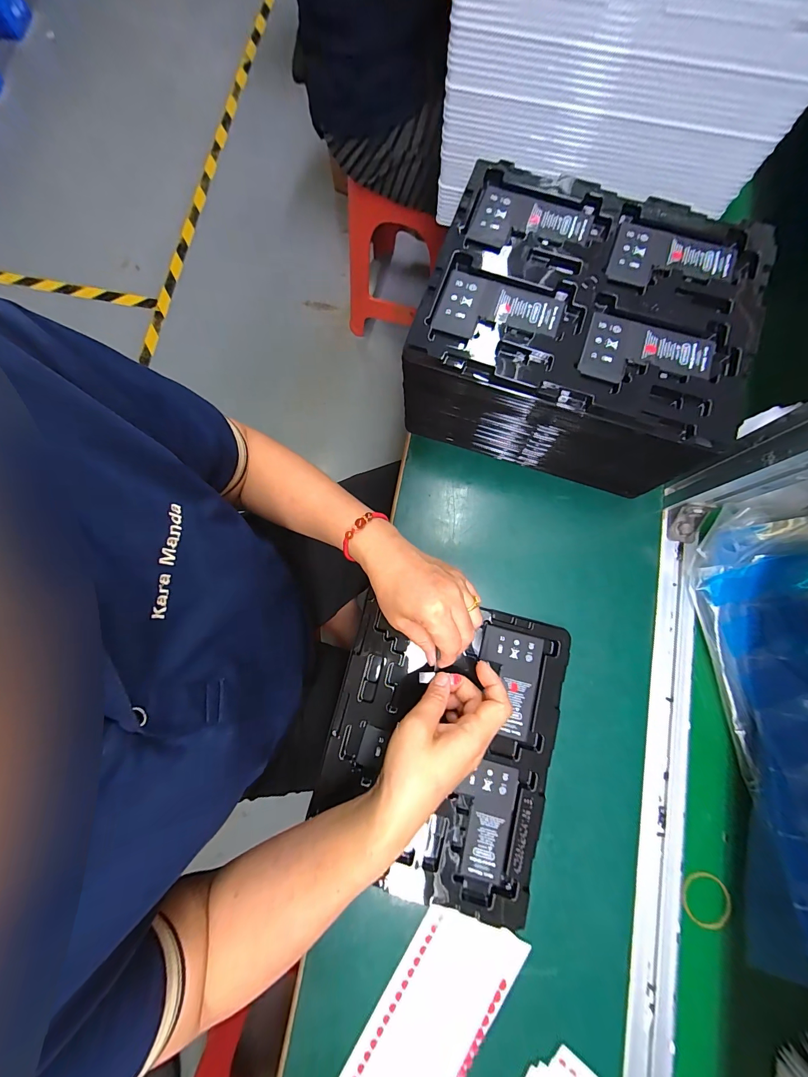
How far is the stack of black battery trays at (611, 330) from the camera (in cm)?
37.5
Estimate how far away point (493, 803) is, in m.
0.356
